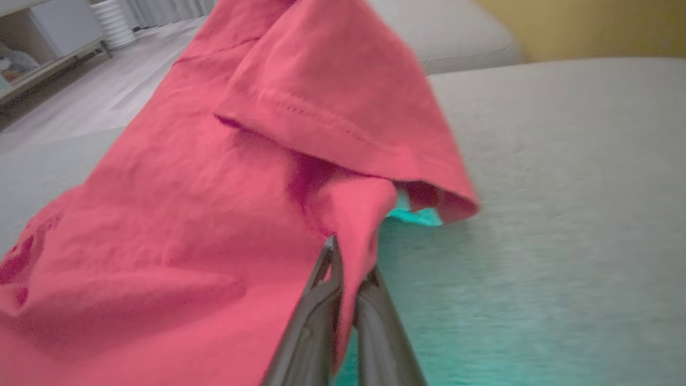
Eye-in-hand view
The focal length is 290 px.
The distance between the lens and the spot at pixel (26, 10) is seventy inches.
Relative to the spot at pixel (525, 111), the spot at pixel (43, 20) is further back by sixty-five inches.
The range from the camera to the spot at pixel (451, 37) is eighteen inches.
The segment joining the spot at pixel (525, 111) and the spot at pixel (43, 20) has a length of one hundred twelve inches.
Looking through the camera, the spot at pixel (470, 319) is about four inches away.
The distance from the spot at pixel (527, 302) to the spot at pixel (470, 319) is one inch.
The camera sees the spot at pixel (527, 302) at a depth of four inches.
